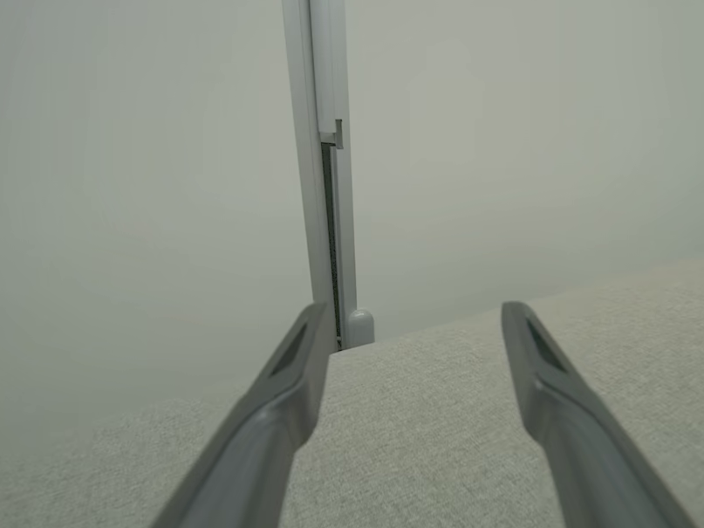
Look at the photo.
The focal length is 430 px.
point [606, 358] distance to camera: 26.7cm
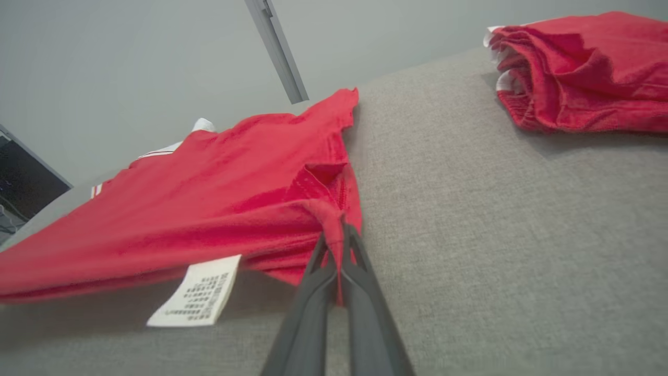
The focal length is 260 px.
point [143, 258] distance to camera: 16.3cm
